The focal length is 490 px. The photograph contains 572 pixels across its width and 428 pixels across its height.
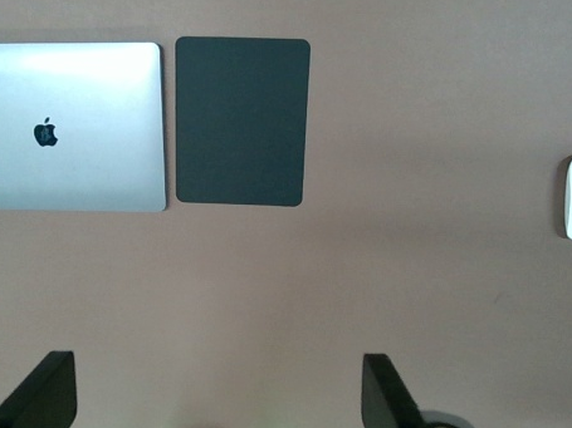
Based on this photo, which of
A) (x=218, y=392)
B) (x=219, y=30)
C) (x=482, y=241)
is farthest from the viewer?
(x=218, y=392)

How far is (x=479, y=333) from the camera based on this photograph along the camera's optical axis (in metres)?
0.697

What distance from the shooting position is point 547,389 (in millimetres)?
725

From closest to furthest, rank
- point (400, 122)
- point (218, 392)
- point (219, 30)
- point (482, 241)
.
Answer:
point (219, 30), point (400, 122), point (482, 241), point (218, 392)

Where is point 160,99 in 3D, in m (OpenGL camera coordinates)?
(-0.154, 0.140, -0.582)

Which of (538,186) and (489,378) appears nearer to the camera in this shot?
(538,186)

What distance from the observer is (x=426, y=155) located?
0.625 meters

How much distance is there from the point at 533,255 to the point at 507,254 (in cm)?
3.5

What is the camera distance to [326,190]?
632mm

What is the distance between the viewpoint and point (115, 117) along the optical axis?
58.7cm

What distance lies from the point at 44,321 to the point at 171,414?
230mm

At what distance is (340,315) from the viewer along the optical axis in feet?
2.239

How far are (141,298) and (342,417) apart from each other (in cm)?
34.1

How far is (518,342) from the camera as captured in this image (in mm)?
702

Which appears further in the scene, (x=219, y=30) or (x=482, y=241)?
(x=482, y=241)

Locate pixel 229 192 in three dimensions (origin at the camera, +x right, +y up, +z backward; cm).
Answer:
(-7.4, 2.8, -62.7)

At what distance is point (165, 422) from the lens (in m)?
0.723

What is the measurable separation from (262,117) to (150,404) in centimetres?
45.1

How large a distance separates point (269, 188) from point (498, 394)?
1.461 feet

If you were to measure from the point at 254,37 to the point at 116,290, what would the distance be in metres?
0.384

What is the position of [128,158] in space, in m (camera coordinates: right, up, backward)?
(-0.200, 0.070, -0.603)

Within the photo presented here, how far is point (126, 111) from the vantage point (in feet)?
1.920
